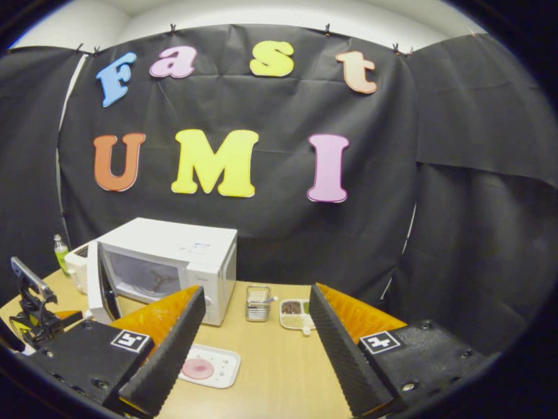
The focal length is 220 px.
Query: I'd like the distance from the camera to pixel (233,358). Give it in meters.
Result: ~0.406 m.
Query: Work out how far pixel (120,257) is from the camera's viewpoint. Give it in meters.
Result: ~0.513 m.
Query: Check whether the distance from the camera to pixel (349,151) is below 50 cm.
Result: No.
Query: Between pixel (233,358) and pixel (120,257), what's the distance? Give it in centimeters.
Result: ~48.2 cm.
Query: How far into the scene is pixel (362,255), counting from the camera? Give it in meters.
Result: ~0.944 m.
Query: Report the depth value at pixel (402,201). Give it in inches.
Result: ~34.3 in.
